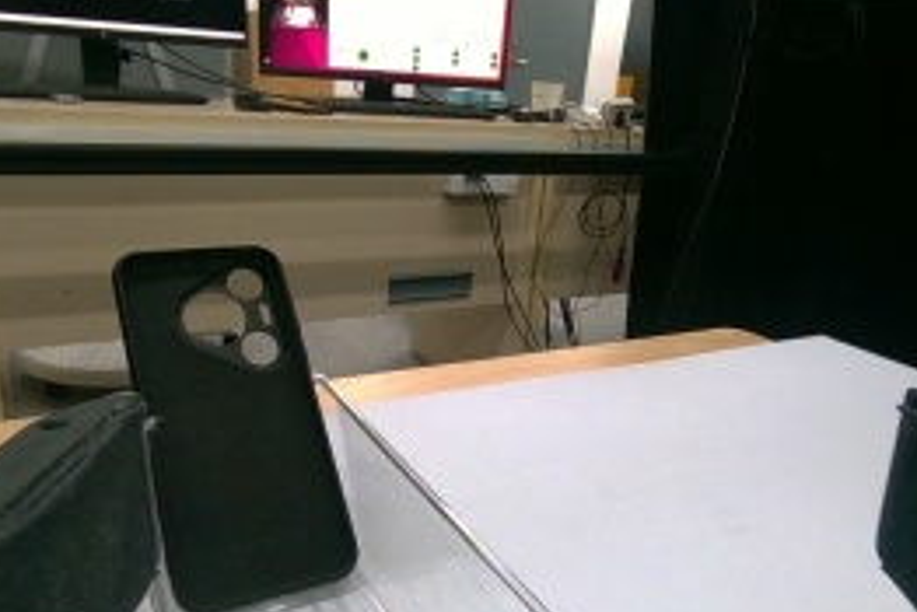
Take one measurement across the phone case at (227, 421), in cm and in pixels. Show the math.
Actual size ≈ 16.6 cm
Opposite edges: (184, 249), (271, 595)
Size in the image = √((271 - 184)² + (595 - 249)²) = 357 px
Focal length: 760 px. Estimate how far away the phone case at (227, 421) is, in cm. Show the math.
Distance = focal length · actual size / size in the image = 760 · 16.6 / 357 = 35.3 cm
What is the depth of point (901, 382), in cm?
62.2
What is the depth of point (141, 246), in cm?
140.4
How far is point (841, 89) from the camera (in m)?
1.441
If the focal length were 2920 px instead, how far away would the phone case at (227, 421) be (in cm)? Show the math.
Distance = focal length · actual size / size in the image = 2920 · 16.6 / 357 = 135.8 cm
